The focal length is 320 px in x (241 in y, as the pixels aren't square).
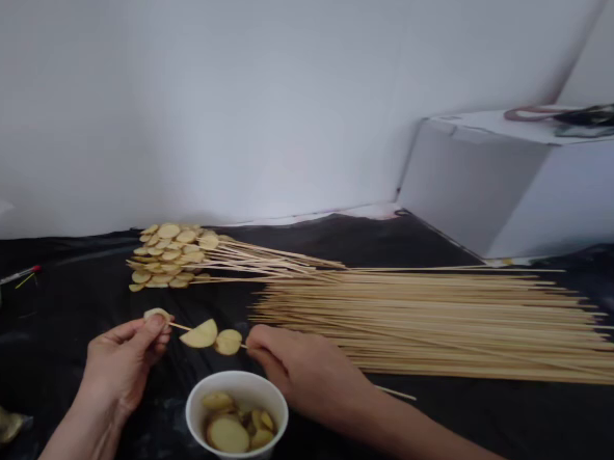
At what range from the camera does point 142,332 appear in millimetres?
283

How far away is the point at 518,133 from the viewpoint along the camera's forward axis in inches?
20.82

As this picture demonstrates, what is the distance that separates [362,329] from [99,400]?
0.292 meters

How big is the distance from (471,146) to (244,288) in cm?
41.4

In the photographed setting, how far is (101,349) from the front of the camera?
10.16 inches

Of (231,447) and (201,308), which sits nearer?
(231,447)

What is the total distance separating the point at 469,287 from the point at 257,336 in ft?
1.012

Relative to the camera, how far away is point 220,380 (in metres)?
0.253

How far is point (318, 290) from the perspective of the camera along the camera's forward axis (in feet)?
1.522

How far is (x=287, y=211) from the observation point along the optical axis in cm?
72.4

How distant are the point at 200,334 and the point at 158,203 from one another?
0.408 m

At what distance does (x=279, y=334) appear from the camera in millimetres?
283

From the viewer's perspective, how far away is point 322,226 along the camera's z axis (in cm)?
67.7

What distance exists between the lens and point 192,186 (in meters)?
0.620

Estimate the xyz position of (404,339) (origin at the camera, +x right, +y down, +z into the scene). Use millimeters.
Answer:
(97, 156, 408)

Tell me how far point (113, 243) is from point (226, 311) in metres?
0.332

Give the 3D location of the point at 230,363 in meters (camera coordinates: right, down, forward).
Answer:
(-0.081, 0.196, 0.350)

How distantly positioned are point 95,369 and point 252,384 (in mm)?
138

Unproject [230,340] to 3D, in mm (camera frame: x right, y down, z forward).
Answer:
(-72, 145, 312)
